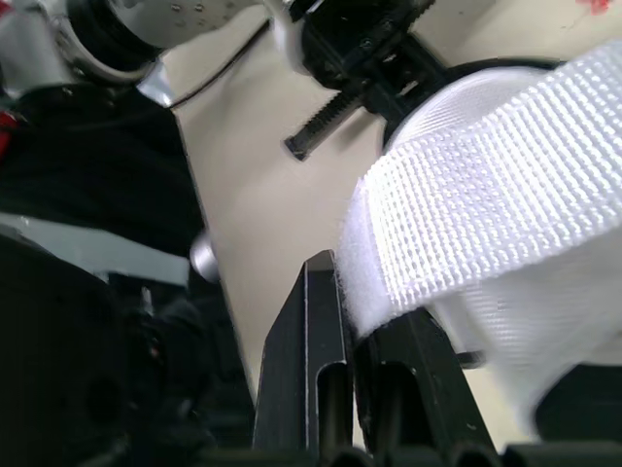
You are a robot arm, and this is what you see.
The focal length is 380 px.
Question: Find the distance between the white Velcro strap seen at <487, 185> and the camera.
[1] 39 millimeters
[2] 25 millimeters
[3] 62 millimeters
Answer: 3

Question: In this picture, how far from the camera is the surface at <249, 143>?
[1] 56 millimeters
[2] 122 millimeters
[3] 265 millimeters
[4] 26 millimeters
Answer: 3

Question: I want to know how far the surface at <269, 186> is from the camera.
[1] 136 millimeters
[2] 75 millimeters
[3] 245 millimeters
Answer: 3

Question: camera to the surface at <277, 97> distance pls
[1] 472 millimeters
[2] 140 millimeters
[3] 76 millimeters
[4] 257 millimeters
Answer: 4

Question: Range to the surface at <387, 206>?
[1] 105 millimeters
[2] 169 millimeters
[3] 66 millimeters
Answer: 3

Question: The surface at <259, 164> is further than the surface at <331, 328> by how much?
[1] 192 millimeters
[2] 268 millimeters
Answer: 1

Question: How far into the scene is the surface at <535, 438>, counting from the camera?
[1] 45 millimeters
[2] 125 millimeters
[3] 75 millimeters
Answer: 2

